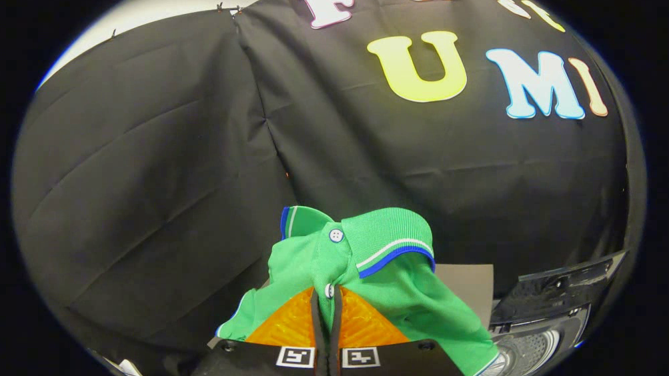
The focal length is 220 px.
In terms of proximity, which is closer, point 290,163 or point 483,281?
point 483,281

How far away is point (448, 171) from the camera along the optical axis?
70.5 cm

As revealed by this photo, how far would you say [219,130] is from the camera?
2.187 ft

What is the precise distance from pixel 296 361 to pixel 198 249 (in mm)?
725

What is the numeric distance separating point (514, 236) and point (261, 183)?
1.052 metres

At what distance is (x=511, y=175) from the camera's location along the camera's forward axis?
59.4 cm

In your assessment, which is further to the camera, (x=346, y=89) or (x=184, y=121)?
(x=346, y=89)

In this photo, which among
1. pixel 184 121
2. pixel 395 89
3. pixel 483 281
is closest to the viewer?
pixel 483 281

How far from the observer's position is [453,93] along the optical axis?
595 millimetres

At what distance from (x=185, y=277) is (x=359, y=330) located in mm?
750

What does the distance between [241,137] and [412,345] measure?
0.815 m

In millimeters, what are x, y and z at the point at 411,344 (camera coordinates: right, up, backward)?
(31, -69, -60)

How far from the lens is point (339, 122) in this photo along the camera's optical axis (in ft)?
2.499

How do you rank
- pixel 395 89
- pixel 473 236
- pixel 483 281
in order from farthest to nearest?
pixel 473 236, pixel 395 89, pixel 483 281

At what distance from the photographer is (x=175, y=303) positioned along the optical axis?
498 millimetres

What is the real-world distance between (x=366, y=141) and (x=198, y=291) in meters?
0.877

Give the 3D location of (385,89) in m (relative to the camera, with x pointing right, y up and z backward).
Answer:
(0.175, 0.391, -0.668)

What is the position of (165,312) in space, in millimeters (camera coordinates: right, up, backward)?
(-592, -479, -454)

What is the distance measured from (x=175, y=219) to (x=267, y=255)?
396mm

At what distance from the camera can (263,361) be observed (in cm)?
4.9

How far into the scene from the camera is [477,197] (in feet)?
2.251

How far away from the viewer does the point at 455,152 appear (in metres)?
0.670

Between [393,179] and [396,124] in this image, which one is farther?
[393,179]
